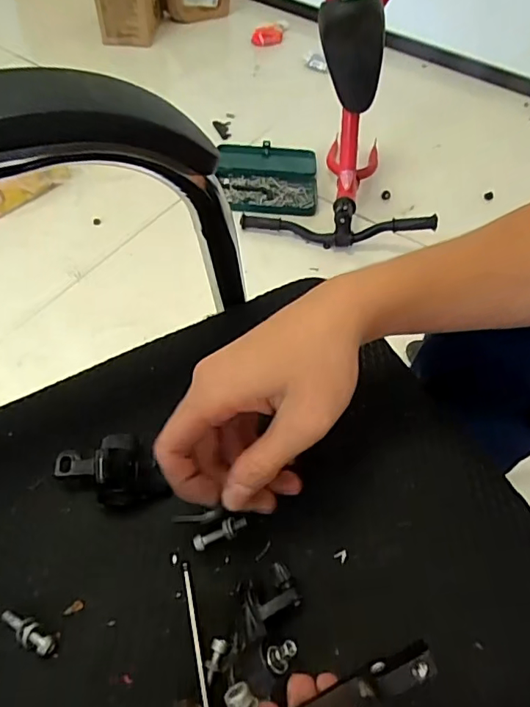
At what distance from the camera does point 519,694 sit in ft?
0.919

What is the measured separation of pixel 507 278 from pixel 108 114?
0.231 m

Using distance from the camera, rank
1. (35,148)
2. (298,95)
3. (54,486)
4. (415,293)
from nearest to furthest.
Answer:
(35,148) → (415,293) → (54,486) → (298,95)

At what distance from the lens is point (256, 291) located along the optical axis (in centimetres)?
106.4

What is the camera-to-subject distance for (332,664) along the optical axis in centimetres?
29.0

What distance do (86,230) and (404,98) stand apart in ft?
3.185

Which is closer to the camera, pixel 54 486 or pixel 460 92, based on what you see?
pixel 54 486

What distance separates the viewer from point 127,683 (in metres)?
0.283

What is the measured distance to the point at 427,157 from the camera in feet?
4.307

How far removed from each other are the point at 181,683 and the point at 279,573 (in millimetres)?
72

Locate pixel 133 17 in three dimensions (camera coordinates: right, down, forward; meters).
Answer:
(-0.378, -0.965, 1.432)

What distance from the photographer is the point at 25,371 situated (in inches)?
36.20

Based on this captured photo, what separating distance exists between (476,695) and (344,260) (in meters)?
0.901

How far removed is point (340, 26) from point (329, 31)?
0.058 feet

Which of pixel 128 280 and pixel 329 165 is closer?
pixel 128 280

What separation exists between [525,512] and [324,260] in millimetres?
814

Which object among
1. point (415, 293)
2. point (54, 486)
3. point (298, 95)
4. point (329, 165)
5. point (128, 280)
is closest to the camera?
point (415, 293)

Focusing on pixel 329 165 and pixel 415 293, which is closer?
pixel 415 293

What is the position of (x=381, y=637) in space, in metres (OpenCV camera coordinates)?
(0.064, 0.155, 0.297)

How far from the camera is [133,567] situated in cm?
31.3

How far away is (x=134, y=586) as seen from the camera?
0.308m

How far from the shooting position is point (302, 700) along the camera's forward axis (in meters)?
0.209

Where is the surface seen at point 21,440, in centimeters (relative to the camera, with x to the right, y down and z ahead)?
(-16.0, 5.7, 34.7)
